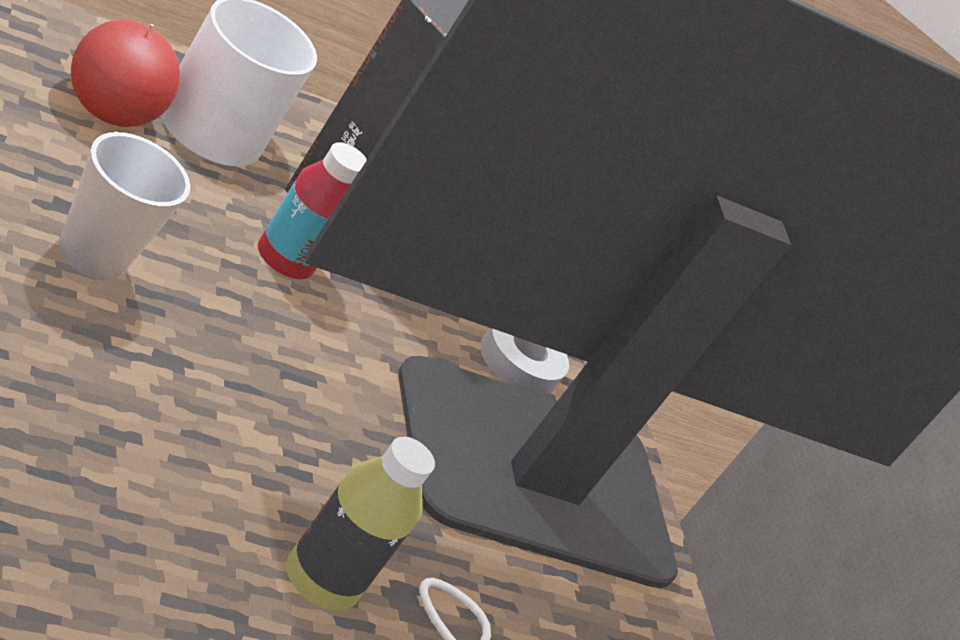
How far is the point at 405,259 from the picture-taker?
1.351 m

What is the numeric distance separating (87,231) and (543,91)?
0.336m

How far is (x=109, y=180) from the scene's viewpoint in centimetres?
135.3

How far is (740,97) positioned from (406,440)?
12.09 inches

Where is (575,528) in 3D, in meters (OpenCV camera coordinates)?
(0.069, 0.151, 1.472)

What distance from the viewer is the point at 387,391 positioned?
1.490 m

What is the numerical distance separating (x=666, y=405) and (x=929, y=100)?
161.5 centimetres

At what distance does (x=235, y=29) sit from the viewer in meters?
1.613

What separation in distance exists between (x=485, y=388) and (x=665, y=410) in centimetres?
139.0

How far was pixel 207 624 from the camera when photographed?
1225 millimetres

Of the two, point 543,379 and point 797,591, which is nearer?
point 543,379

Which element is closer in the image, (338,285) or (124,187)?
(124,187)

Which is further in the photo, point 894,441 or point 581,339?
point 894,441

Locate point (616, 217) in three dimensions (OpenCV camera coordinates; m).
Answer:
(0.091, -0.068, 1.352)

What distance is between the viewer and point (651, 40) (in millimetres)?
1261

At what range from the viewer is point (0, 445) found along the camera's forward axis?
1243 mm

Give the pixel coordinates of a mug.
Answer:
[234, 86]

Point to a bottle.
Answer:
[361, 526]

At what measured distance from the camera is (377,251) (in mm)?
1343
